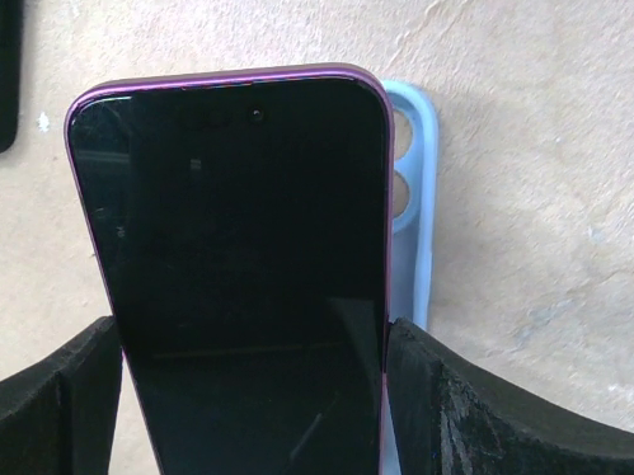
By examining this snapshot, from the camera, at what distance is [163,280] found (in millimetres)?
133

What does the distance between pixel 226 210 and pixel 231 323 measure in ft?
0.10

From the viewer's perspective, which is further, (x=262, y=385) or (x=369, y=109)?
(x=262, y=385)

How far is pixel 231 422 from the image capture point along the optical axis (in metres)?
0.15

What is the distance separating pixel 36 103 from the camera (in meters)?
0.20

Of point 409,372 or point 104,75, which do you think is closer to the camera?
point 409,372

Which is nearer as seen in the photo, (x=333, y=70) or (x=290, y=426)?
(x=333, y=70)

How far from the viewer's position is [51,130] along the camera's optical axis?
20.4 cm

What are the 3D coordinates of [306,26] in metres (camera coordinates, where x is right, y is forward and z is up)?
(-0.004, 0.169, 0.063)

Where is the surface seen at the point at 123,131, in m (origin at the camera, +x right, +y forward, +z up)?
(-0.042, 0.118, 0.023)

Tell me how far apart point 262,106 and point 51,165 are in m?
0.13

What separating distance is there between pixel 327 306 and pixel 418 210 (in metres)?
0.05

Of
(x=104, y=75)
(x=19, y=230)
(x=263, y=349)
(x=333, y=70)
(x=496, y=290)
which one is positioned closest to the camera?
(x=333, y=70)

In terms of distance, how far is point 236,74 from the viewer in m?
0.12

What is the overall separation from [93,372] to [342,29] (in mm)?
118

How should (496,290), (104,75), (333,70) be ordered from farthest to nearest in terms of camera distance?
(104,75) > (496,290) > (333,70)

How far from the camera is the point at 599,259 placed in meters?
0.16

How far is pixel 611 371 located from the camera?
0.17 meters

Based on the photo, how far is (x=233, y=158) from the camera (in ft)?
0.40

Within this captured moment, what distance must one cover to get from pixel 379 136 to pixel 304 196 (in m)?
0.02

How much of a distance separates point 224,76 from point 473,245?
93 millimetres

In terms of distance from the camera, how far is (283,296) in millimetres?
135

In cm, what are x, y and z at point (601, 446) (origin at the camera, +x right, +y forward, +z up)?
(3.4, 6.7, -2.5)
